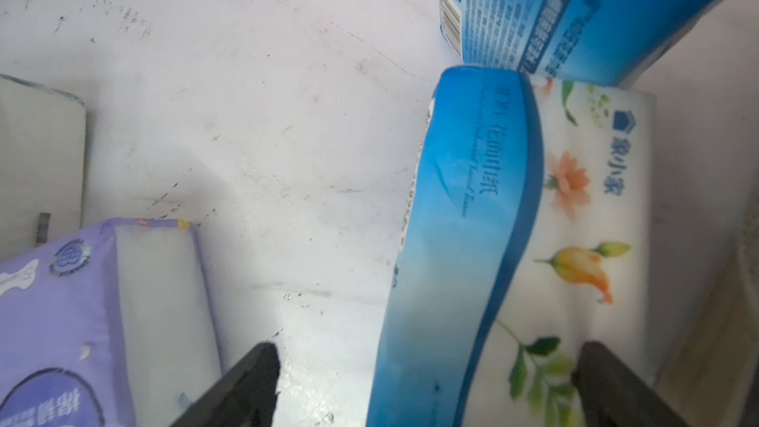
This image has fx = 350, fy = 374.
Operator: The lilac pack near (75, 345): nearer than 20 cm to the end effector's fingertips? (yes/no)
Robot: Yes.
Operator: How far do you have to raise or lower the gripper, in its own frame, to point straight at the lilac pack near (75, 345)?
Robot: Down: 2.8 cm.
